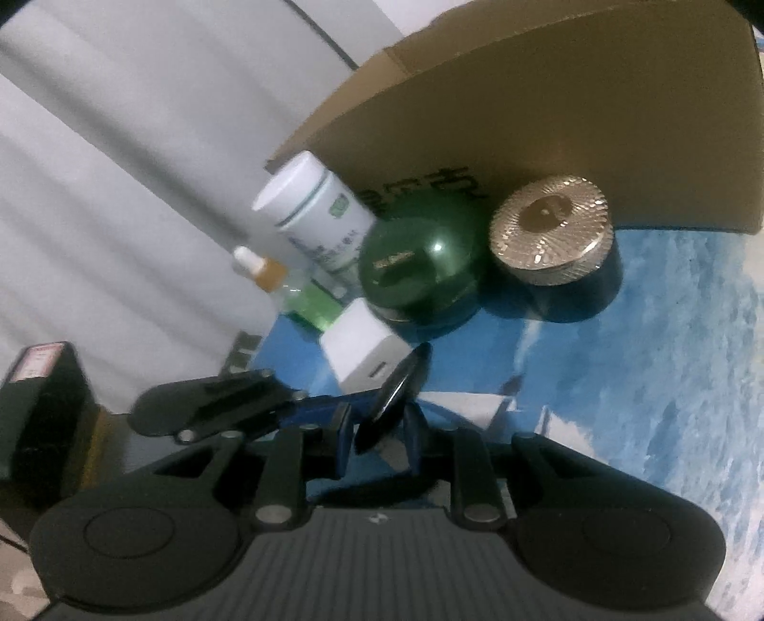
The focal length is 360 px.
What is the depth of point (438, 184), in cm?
19.8
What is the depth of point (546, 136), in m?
0.132
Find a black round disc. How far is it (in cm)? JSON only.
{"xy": [394, 393], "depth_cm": 13.2}
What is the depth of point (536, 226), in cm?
14.0
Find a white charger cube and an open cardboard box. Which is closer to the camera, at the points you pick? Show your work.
White charger cube: pixel (363, 350), depth ≈ 19.6 cm
Open cardboard box: pixel (549, 109), depth ≈ 11.9 cm
Comparison: 11.9 < 19.6
Closer: open cardboard box
